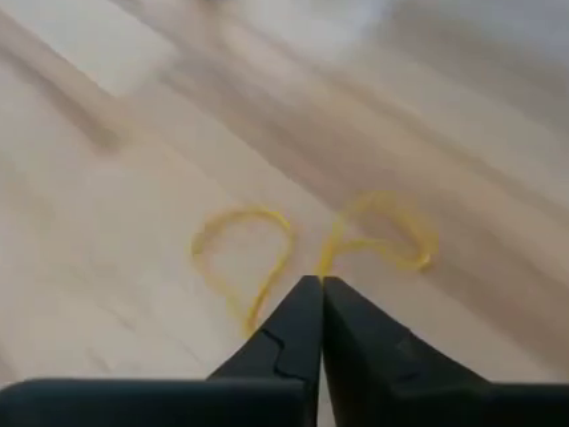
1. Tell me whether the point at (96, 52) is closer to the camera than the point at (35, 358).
Nope.
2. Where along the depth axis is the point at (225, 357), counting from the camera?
0.129 m.
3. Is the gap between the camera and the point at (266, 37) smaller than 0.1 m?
Nope.
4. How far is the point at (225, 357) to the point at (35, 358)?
0.061 m.
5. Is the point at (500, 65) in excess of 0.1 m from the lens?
Yep.
